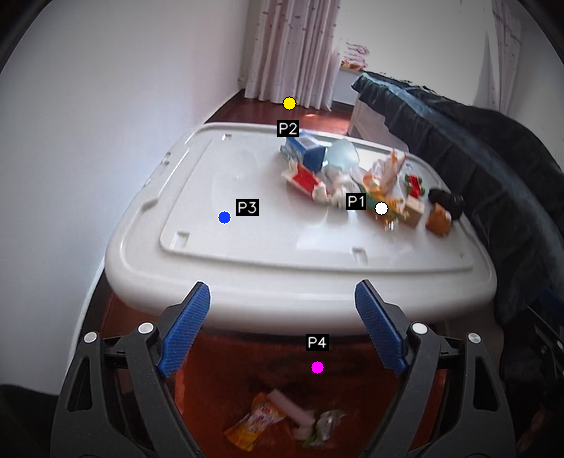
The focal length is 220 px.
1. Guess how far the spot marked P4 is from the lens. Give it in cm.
It's about 28.4 cm away.
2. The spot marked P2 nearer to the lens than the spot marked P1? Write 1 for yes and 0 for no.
0
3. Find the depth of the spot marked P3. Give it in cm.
27.8 cm or so.
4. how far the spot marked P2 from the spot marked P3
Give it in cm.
185.0 cm
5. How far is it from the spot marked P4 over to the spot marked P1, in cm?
My estimate is 26.3 cm.
